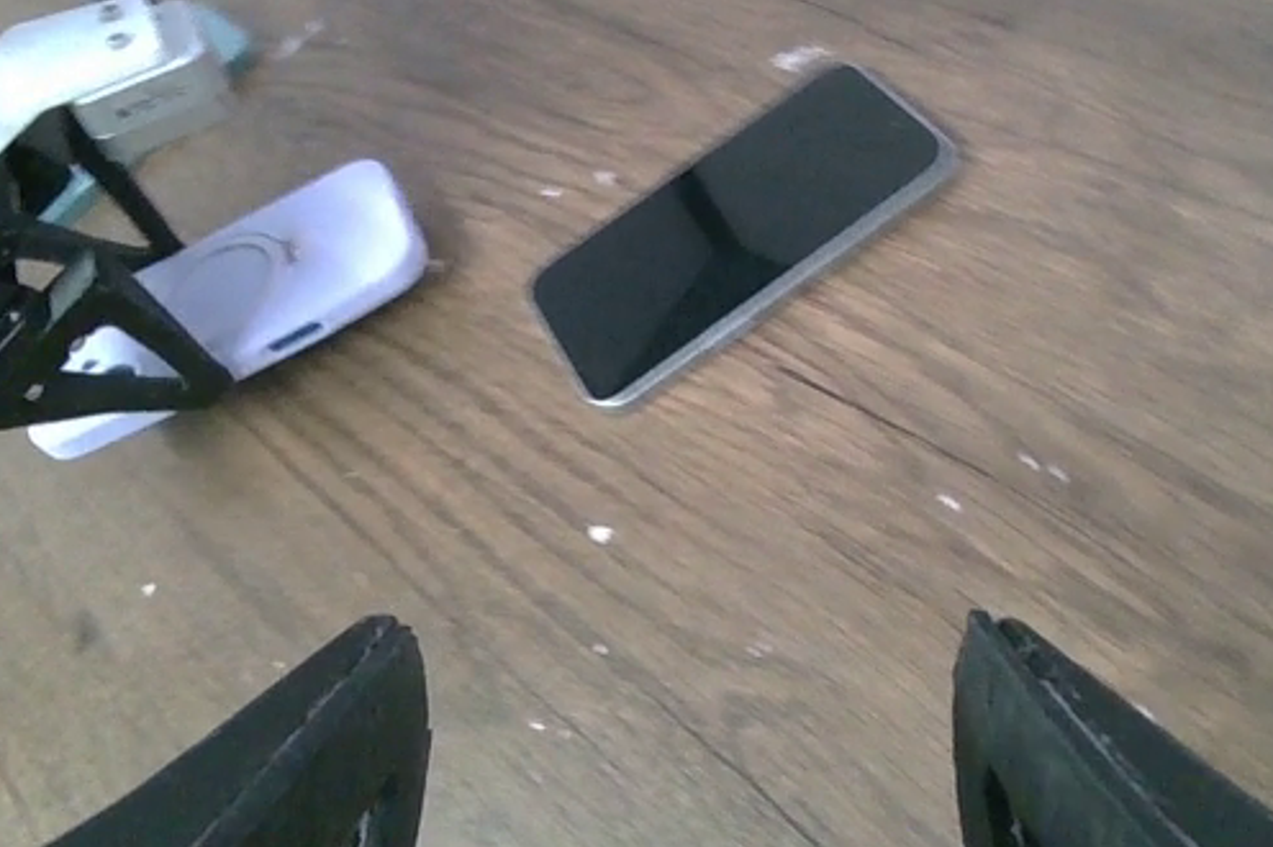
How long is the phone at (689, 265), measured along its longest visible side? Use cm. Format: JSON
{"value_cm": 14.8}
